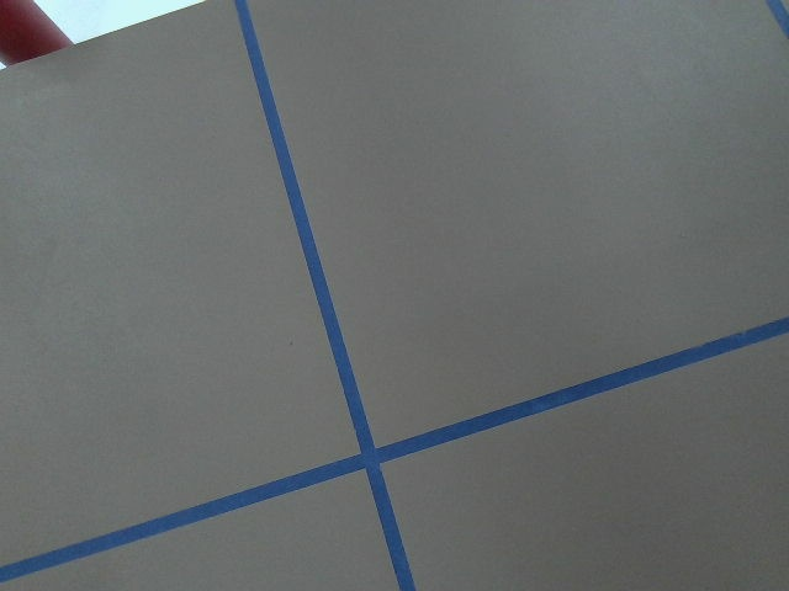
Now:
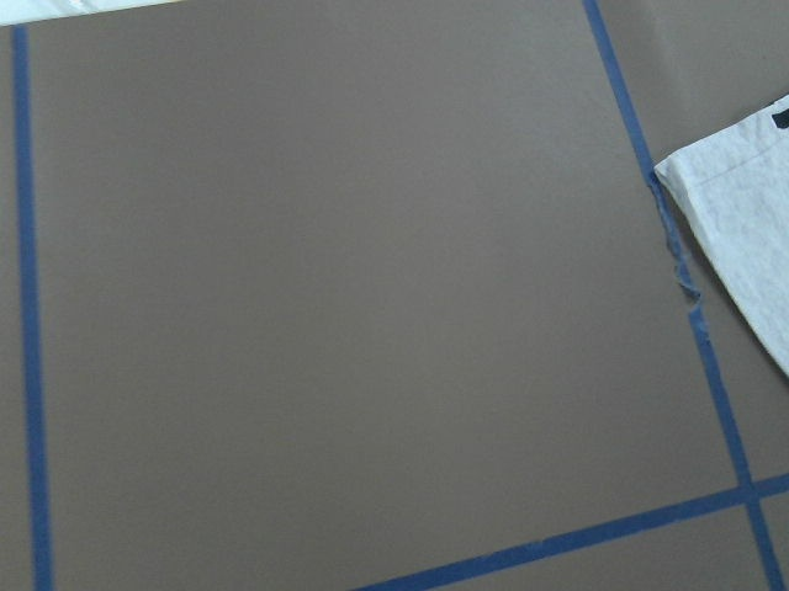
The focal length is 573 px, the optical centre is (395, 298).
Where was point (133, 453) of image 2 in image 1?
[392, 302]
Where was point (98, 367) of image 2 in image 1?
[353, 242]
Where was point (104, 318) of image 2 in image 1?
[351, 205]
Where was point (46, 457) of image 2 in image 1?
[327, 311]
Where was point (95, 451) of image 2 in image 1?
[363, 303]
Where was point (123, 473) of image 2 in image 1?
[388, 317]
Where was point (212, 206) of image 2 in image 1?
[418, 109]
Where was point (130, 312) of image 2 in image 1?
[369, 198]
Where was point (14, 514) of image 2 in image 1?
[312, 354]
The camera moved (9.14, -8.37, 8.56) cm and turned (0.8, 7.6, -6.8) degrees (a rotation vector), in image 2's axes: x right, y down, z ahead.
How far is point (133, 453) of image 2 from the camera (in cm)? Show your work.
In image 1: (392, 302)
Lens distortion: small
With the camera's turn undone = (392, 302) rotated by (-0.8, -7.6, 6.8) degrees = (315, 305)
Shift in x = 315 - 133 = 182 px
Pixels from centre = 315 - 395 = -80 px
Depth = (focal length · move right - pixels from centre · move ahead) / shift = (573 · 9.14 - (-80) · 8.56) / 182 = (5237.22 - (-684.8)) / 182 = 5922.02 / 182 = 32.5 cm
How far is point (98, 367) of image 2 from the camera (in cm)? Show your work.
In image 1: (353, 242)
Lens distortion: small
With the camera's turn undone = (353, 242) rotated by (-0.8, -7.6, 6.8) degrees = (282, 240)
Shift in x = 282 - 98 = 184 px
Pixels from centre = 282 - 395 = -113 px
Depth = (focal length · move right - pixels from centre · move ahead) / shift = (573 · 9.14 - (-113) · 8.56) / 184 = (5237.22 - (-967.28)) / 184 = 6204.5 / 184 = 33.7 cm
